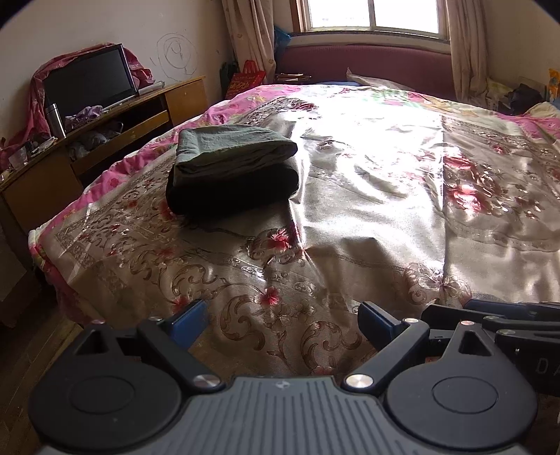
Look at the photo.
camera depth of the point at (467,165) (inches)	18.4
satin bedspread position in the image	(385,157)
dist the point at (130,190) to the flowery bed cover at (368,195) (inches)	20.9
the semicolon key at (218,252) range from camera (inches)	not in this picture
